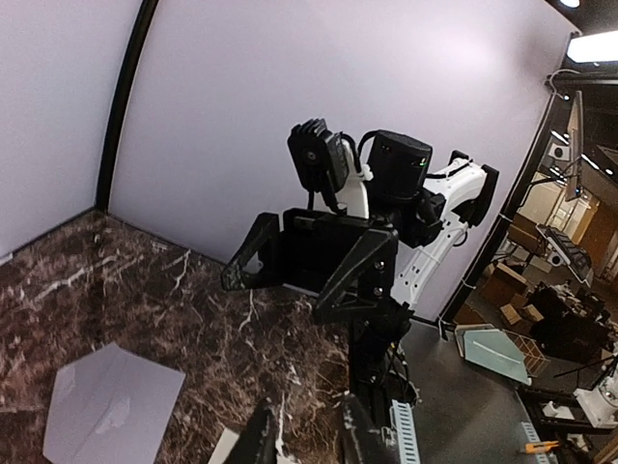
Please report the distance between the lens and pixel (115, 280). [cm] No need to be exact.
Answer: 57
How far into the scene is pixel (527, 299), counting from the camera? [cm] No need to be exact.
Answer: 307
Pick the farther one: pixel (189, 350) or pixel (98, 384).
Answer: pixel (189, 350)
